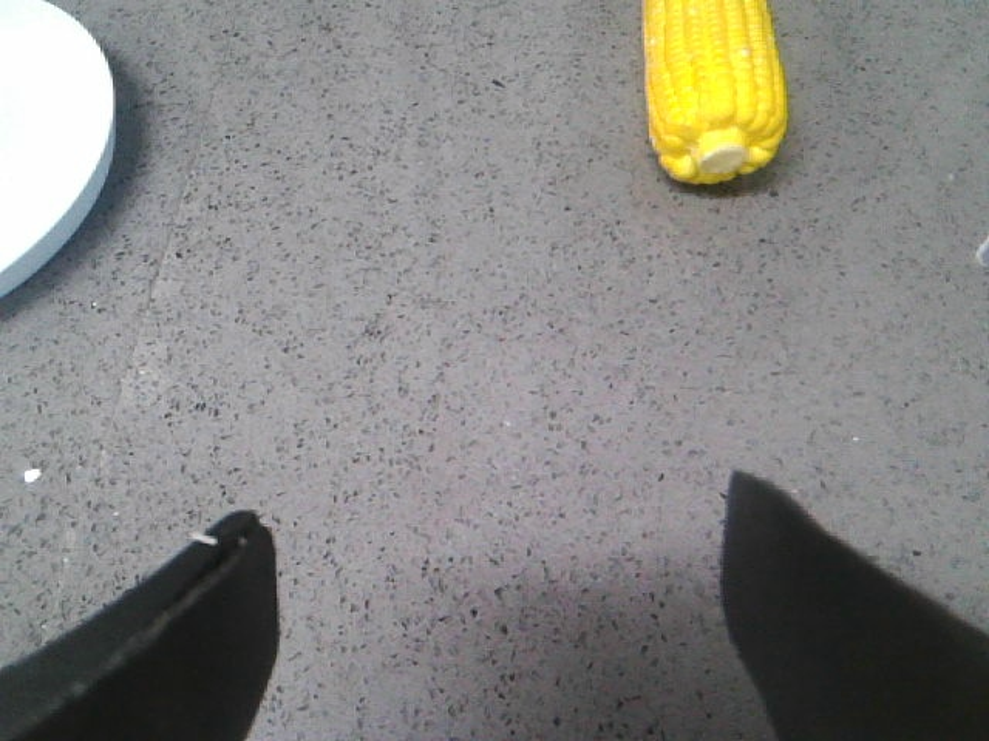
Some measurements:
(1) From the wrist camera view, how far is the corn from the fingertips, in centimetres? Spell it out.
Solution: Twenty-two centimetres.
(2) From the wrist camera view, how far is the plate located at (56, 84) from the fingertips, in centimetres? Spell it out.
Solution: Thirty-two centimetres.
